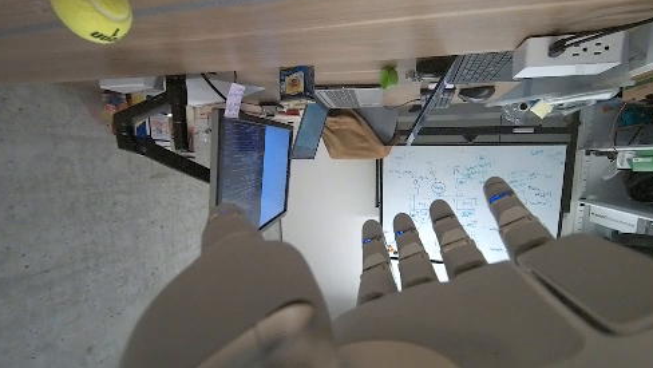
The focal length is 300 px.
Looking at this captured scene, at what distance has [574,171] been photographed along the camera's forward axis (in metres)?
1.759

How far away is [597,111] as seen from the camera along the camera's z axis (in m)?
1.775

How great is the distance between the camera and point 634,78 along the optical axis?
1349mm

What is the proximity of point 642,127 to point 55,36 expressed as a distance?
2.604 meters

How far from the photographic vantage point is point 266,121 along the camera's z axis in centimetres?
105.1

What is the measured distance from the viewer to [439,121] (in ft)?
6.537

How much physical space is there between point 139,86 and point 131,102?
0.339 metres

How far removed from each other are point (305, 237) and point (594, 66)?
7.571 ft

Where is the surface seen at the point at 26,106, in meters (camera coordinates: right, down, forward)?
(-0.887, -0.206, 0.987)

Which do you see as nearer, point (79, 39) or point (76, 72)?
point (79, 39)

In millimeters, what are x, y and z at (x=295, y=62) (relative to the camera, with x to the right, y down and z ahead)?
(-61, -228, 639)

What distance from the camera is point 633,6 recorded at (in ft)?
1.221

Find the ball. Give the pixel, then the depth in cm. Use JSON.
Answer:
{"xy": [91, 2], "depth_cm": 33.3}

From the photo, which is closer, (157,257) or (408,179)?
(157,257)

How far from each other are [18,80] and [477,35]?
1090 mm

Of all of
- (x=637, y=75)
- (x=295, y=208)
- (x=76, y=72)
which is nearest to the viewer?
(x=76, y=72)

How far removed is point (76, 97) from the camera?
3.709 ft

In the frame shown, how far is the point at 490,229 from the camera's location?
74.68 inches
